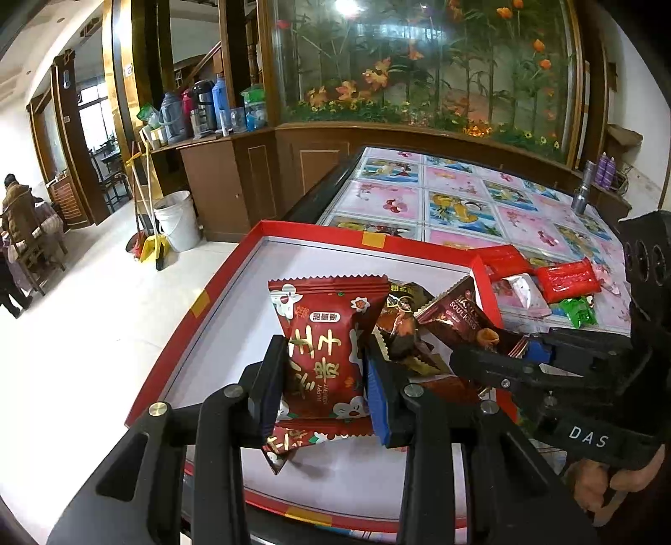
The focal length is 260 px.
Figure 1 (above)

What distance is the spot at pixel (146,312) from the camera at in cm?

Around 126.5 centimeters.

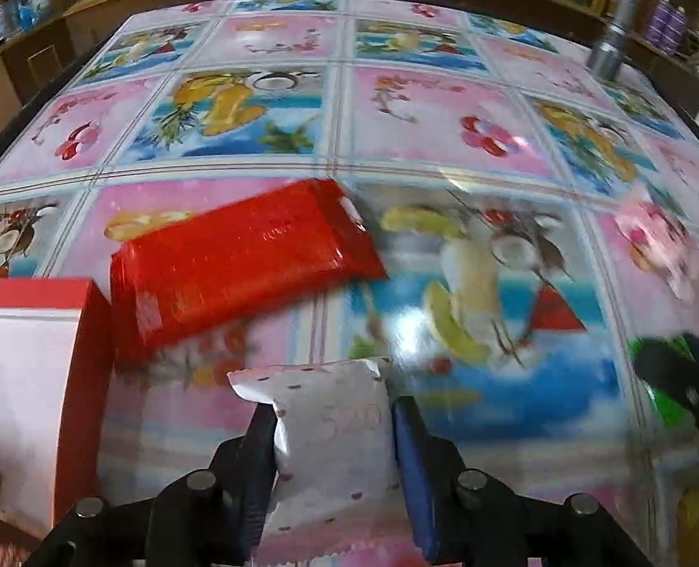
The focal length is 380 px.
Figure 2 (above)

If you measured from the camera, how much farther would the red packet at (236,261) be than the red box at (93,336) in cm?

Around 3.0 centimeters.

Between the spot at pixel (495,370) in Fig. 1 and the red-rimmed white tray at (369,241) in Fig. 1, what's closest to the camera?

The spot at pixel (495,370) in Fig. 1.

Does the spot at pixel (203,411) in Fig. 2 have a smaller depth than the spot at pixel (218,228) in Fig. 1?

Yes.

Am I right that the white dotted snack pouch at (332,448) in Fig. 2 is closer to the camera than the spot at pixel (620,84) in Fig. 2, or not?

Yes.

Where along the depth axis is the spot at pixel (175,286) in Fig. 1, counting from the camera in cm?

Around 143.1 centimeters.

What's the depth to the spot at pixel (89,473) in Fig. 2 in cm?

Around 9.8 centimeters.

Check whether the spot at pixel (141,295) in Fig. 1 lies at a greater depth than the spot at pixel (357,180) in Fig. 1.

Yes.

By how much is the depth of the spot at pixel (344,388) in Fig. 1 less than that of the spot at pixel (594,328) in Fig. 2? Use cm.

5.7 centimeters.

